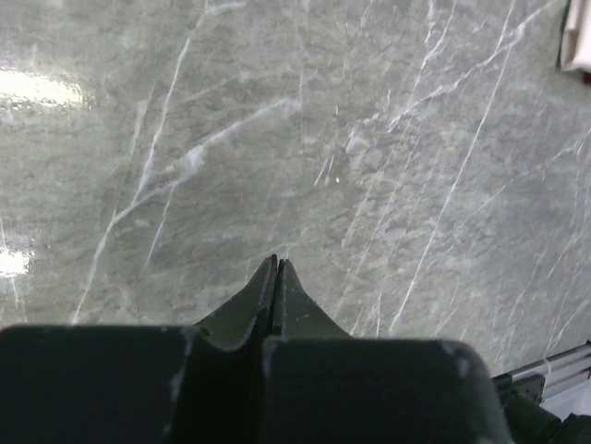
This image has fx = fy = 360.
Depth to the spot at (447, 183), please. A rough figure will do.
Maybe 38 centimetres.
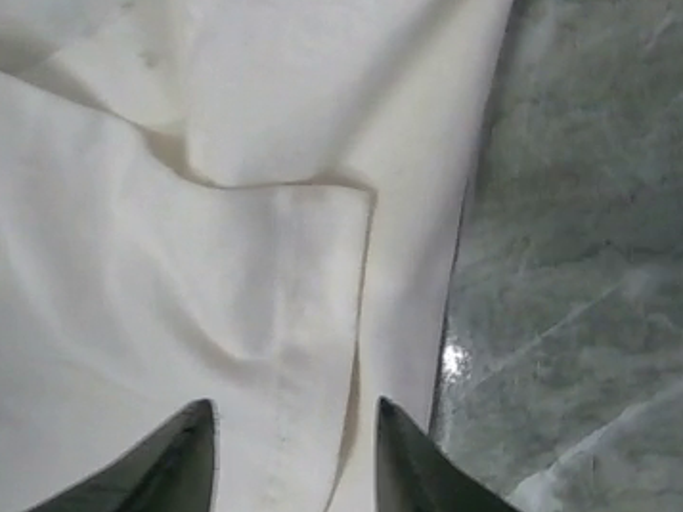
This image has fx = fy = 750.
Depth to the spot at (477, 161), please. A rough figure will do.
Maybe 18 centimetres.
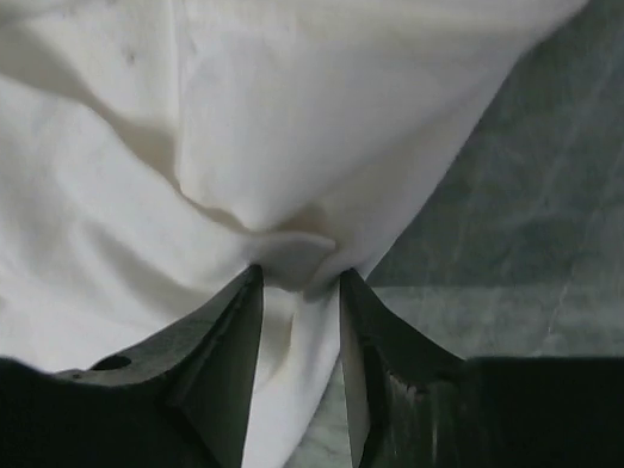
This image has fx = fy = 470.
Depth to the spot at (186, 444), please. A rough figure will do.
Maybe 7 centimetres.
